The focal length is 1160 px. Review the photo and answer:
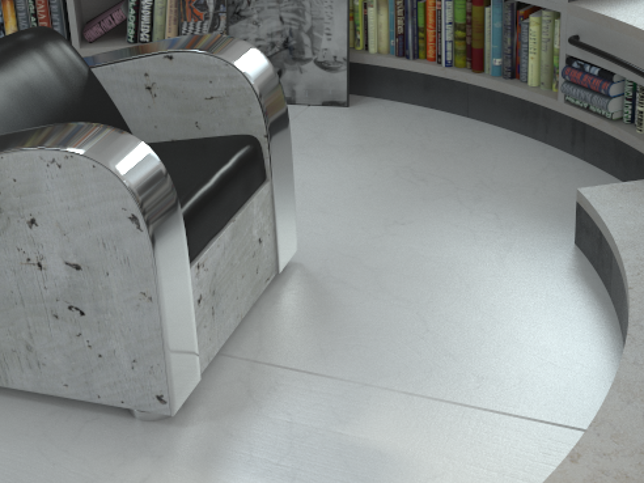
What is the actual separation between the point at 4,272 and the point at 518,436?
1181 mm

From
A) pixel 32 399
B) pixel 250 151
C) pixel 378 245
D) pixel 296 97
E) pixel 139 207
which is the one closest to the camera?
pixel 139 207

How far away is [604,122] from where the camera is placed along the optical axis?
12.1 feet

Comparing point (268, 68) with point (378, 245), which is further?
point (378, 245)

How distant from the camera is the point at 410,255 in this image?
10.8 ft

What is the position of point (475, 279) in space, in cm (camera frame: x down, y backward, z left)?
(10, -317, -42)

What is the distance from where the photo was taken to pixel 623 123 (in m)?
3.66

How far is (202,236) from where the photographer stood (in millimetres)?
2697

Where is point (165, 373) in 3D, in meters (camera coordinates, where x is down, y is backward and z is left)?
(0.29, -2.57, 0.34)

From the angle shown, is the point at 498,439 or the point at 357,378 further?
the point at 357,378

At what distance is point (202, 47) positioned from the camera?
9.74 ft

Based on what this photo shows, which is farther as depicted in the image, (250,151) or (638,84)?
(638,84)

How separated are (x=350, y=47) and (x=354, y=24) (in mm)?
108

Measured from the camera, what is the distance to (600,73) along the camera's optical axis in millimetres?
3647

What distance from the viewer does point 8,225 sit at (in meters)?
2.53

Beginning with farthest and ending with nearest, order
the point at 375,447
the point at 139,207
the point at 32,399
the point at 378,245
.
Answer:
the point at 378,245 → the point at 32,399 → the point at 375,447 → the point at 139,207

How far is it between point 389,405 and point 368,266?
66 cm

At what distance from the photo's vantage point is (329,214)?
3.57m

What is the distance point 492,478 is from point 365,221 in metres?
1.23

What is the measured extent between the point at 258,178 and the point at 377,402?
2.21 ft

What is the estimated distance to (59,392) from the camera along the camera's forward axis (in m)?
2.70

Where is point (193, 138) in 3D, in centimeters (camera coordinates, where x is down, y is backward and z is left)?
(-27, -307, 34)

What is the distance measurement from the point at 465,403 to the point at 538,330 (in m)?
0.37
